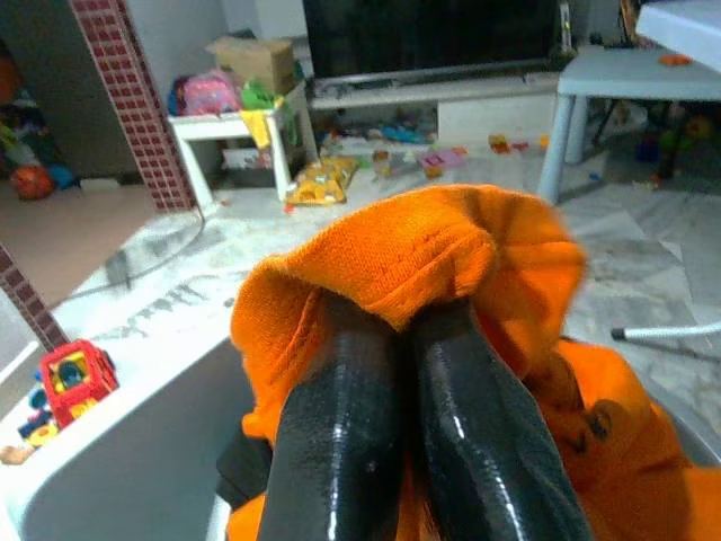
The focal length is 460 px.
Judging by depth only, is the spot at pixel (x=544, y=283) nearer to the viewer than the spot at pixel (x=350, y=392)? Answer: no
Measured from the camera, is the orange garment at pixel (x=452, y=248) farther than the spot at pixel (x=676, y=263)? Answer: no
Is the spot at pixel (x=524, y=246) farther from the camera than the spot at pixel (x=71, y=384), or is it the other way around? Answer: spot at pixel (x=71, y=384)
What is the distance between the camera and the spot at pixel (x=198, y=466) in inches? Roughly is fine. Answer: 13
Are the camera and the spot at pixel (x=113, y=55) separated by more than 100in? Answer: no
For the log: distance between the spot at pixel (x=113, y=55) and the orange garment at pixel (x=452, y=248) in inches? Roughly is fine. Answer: 76
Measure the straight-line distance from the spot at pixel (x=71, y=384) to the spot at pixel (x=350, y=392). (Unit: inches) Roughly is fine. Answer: 47
